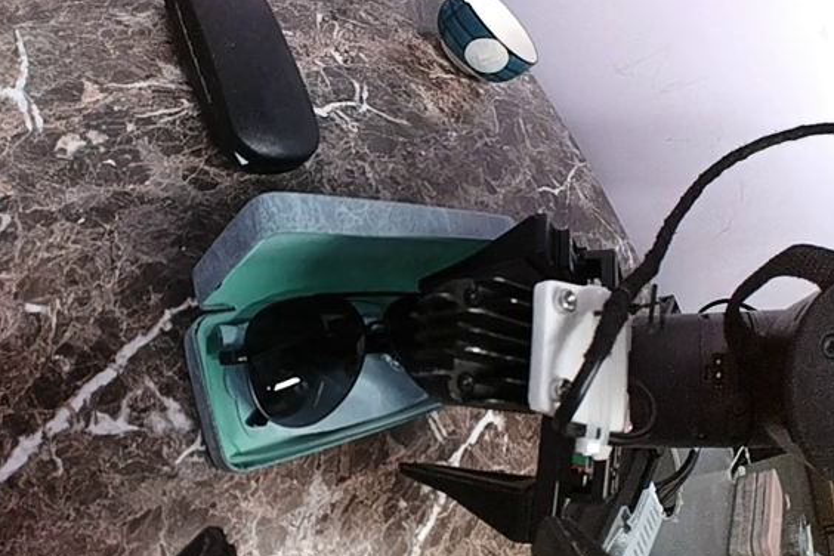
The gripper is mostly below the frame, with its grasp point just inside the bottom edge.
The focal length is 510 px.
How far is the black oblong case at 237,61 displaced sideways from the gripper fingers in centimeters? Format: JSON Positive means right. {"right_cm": -7.8}
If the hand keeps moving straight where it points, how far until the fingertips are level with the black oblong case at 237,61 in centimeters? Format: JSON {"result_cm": 20.7}
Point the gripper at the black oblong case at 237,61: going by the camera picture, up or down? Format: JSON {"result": "up"}
